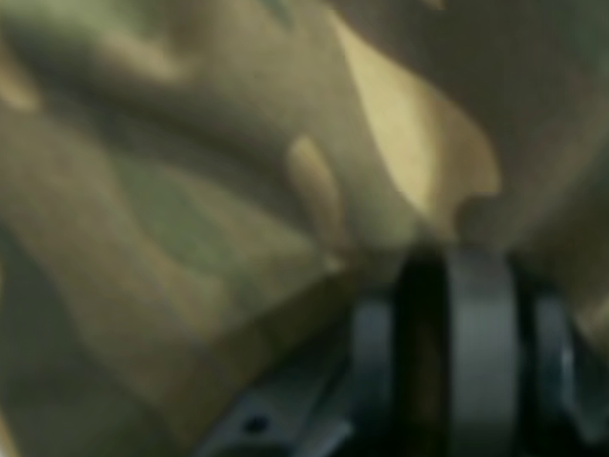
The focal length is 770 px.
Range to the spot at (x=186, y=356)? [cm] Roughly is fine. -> It's roughly 11 cm from the lens.
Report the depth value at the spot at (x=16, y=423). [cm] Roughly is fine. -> Close to 11 cm.
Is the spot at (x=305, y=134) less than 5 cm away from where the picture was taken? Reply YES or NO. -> NO
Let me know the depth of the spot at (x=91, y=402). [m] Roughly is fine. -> Roughly 0.11 m from the viewpoint.
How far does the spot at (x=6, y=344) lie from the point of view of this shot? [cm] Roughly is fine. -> 11 cm, roughly.
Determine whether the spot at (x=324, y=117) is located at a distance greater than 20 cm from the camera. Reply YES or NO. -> NO
